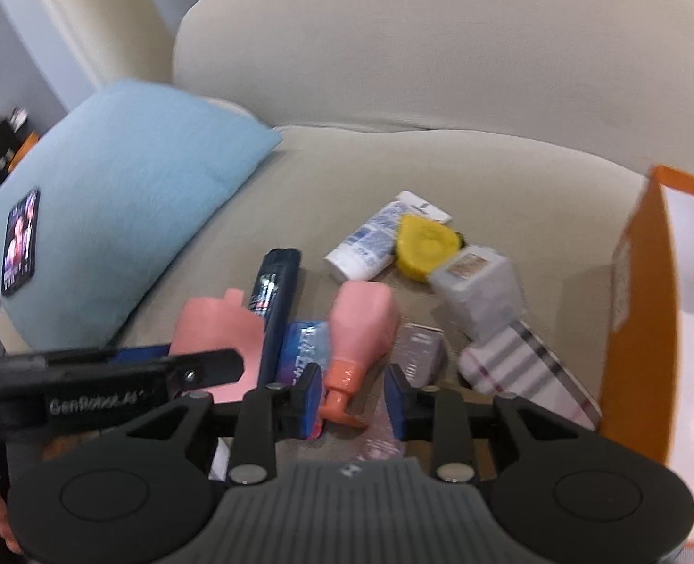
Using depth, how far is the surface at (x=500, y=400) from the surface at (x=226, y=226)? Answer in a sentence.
My estimate is 43.2 cm.
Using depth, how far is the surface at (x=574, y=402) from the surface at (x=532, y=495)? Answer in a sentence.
My estimate is 18.8 cm.
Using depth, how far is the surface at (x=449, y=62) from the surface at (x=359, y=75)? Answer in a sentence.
My estimate is 12.8 cm.
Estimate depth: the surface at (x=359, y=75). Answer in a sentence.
It's 42.9 cm away.
